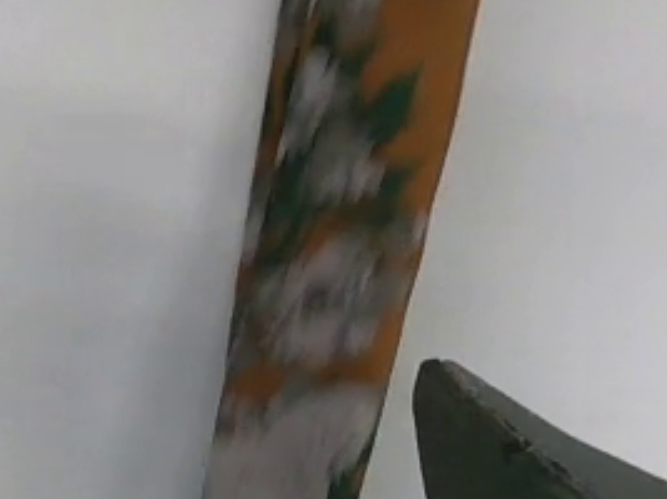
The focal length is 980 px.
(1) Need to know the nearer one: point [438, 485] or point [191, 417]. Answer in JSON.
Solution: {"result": "point [438, 485]"}
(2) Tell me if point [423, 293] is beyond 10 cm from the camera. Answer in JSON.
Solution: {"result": true}
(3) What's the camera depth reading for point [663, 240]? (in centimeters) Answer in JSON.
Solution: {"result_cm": 19.4}
